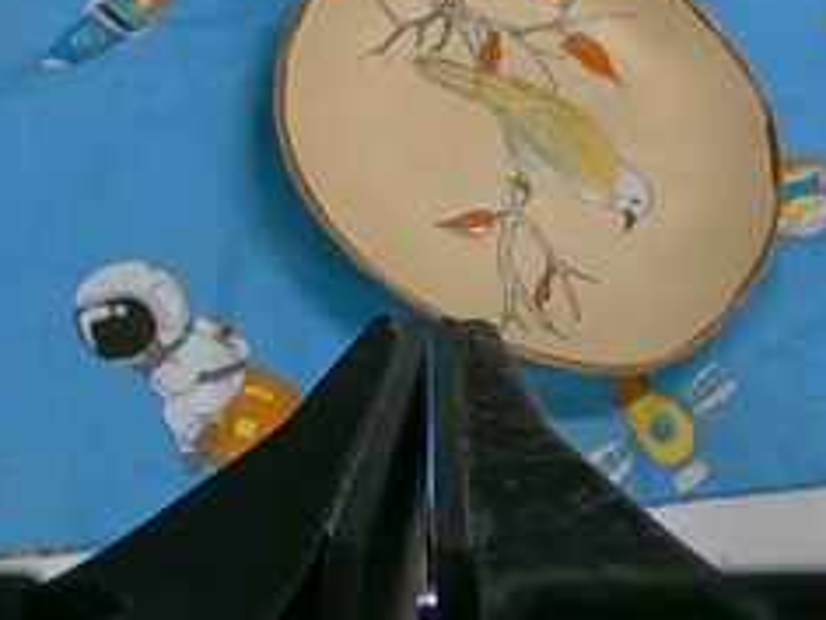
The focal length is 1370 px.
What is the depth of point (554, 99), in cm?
53.1
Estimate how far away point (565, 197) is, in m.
0.510
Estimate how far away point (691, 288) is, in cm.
50.1
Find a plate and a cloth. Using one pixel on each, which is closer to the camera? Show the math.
Plate: pixel (519, 120), depth ≈ 52.0 cm
Cloth: pixel (43, 278), depth ≈ 43.3 cm
Depths: 43.3 < 52.0
Closer to the camera: cloth
